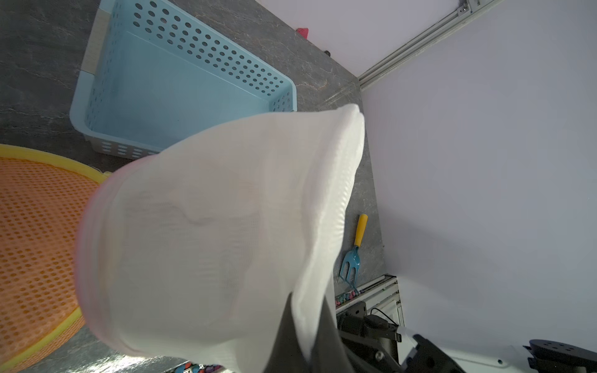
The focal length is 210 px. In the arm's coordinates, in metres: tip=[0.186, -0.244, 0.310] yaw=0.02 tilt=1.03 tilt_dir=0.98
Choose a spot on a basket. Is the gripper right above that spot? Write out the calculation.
Basket: pixel (168, 80)
Where the gripper would land: (159, 271)
Gap right in the picture ~ -0.037 m (as if seen from straight overhead; perspective puts the point's pixel right of the landing spot)
Gap up in the picture ~ 0.282 m
Picture right, in the arm's axes = (cos(yaw), sin(yaw)) = (cos(0.02), sin(0.02)) = (1.000, 0.020)
Picture up, in the arm's axes = (-sin(yaw), cos(yaw)) = (-0.020, 1.000)
Move = gap right * picture right + gap up * picture up = -0.037 * (1.000, 0.020) + 0.282 * (-0.020, 1.000) = (-0.043, 0.281) m
Target = tip + move = (0.186, -0.244) + (-0.043, 0.281) = (0.143, 0.037) m
Distance to move = sqrt((-0.043)**2 + 0.281**2) = 0.284 m
Lined up (within 0.02 m)? 0.284 >= 0.02, so no
